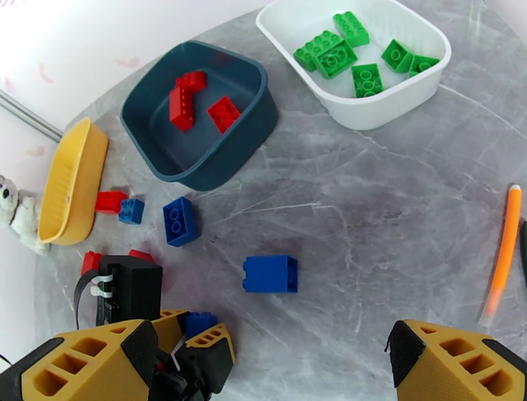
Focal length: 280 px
- Give the distance from the end effector fingertips to the loose blue lego @ (270, 274).
1: 10 cm
2: 20 cm
3: 14 cm
4: 28 cm
- 3: 14 cm
- How far ahead of the fingertips is the teal tray @ (217, 168), measured along the gripper's pointing direction?
1: 8 cm
2: 13 cm
3: 21 cm
4: 34 cm
- 3: 21 cm
- gap between jaw tips and the white tray @ (369, 115)?
1: 38 cm
2: 21 cm
- 2: 21 cm
